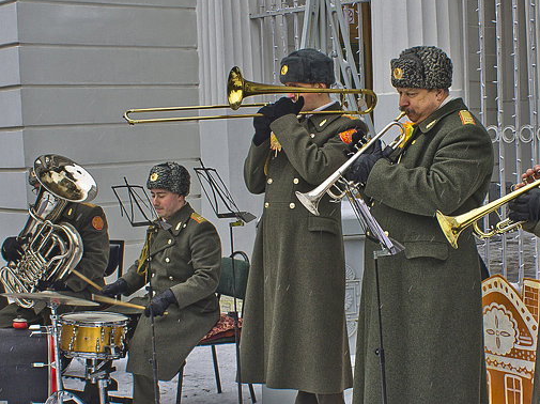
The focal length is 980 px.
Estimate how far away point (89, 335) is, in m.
5.289
